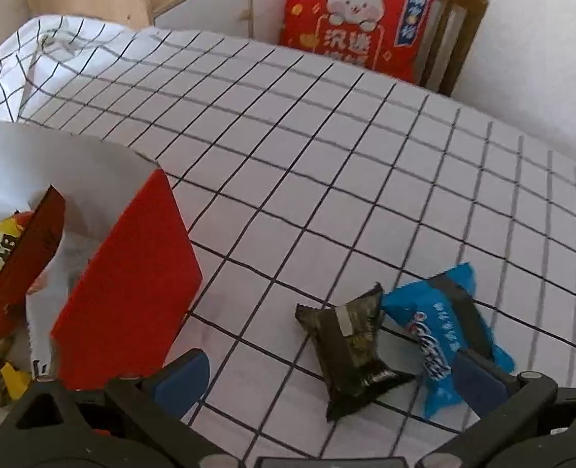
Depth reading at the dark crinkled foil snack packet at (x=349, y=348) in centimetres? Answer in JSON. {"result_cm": 19.7}
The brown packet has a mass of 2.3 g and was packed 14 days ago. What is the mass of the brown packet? 2.3 g
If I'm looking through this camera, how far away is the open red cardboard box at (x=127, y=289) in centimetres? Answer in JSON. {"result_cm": 16.6}
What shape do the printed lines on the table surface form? They form a grid of squares.
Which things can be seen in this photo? A dark brown packet, a blue packet, a red box holding colorful items, a grid-patterned surface and parts of a black gripper are in view.
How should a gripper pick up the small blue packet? It should close gently around the packet's middle so the contents are not crushed.
